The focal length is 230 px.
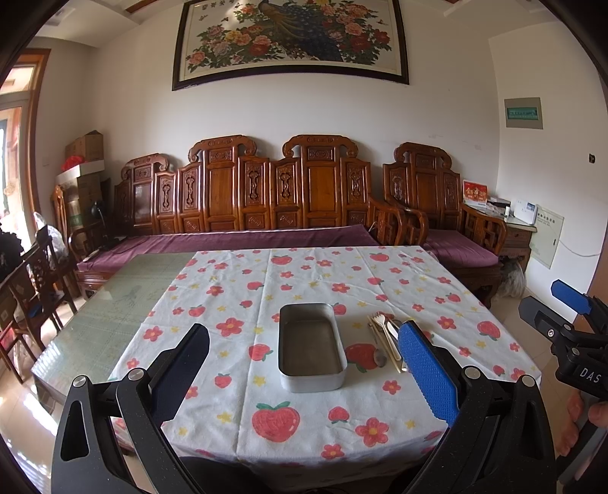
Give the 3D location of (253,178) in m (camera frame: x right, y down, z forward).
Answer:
(-0.346, -0.549, 1.519)

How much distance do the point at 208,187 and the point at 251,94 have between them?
748 millimetres

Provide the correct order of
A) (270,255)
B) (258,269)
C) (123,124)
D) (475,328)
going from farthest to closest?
(123,124), (270,255), (258,269), (475,328)

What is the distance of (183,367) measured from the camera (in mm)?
83

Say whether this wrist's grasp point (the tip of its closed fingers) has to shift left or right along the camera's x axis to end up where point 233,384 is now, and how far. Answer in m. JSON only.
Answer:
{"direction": "left", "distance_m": 0.132}

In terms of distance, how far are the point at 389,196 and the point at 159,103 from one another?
6.334 ft

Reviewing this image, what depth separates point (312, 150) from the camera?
148.1cm

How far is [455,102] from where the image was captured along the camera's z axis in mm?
1315

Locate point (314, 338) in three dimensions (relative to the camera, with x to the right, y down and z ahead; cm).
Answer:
(2.5, 18.0, 50.7)

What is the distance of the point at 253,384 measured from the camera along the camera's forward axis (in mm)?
390

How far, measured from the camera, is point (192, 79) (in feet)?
4.022

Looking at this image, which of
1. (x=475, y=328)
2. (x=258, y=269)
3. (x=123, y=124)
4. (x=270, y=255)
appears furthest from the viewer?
(x=123, y=124)

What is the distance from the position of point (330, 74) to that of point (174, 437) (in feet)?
6.422

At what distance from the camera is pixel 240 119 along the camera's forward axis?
1.409 meters

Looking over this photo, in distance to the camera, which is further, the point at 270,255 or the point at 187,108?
the point at 187,108

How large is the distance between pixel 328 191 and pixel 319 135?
16.02 inches

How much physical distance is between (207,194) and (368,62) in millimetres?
1548

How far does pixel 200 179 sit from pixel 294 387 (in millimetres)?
1571

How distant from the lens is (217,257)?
906mm

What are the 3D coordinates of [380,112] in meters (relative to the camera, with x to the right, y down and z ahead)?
(0.566, -1.067, 1.402)

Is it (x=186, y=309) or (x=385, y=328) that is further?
(x=186, y=309)

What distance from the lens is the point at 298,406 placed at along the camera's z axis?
34.8 cm

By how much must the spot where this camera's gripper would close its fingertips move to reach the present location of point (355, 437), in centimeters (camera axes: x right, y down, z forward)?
(8.3, 25.0, 15.6)

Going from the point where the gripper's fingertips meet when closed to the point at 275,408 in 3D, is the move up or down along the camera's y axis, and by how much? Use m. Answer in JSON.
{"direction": "down", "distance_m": 0.224}

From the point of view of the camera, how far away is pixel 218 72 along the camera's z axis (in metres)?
1.221

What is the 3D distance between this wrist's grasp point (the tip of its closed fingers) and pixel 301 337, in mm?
405

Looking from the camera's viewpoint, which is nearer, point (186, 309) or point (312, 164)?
point (186, 309)
